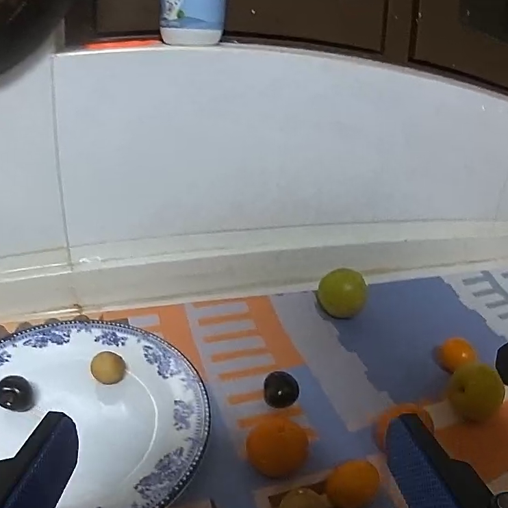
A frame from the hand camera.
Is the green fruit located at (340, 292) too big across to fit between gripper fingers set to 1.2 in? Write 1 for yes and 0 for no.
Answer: 1
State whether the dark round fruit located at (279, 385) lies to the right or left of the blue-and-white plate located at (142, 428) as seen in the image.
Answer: Right.
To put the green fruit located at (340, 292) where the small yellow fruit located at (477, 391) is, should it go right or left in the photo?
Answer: Right.
